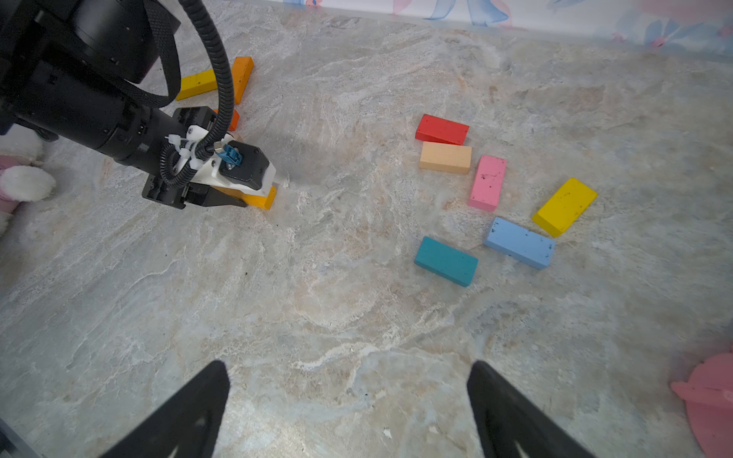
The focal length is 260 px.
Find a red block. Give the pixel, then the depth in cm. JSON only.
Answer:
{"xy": [441, 130], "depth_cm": 33.5}

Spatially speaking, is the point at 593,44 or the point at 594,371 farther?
the point at 593,44

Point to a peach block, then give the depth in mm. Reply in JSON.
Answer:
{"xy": [445, 157], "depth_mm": 320}

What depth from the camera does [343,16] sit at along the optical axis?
18.22 inches

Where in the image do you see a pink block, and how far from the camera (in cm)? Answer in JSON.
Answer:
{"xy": [487, 182], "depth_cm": 30.1}

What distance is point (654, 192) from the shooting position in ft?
0.930

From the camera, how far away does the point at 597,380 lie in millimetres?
234

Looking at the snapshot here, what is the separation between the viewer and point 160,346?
301 mm

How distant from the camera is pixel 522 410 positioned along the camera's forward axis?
6.8cm

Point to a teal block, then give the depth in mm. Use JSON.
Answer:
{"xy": [445, 260], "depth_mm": 277}

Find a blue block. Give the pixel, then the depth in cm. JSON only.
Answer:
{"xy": [520, 243], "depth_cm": 27.2}

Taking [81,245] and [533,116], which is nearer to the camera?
[533,116]

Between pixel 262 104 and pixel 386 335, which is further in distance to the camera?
pixel 262 104

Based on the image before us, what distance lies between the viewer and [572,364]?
24.1cm

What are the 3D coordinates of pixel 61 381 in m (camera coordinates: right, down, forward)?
(-0.343, 0.169, 0.304)

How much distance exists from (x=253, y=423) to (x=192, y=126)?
0.939ft

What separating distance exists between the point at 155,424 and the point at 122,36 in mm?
228

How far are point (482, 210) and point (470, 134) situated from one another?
10.5cm

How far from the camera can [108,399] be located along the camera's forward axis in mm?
289

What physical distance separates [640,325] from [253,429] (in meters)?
0.388

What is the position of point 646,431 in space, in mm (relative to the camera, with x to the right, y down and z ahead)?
(252, 160, 218)

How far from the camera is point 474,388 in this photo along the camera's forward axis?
0.091 meters

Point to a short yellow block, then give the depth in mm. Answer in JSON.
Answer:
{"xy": [564, 207], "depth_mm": 277}
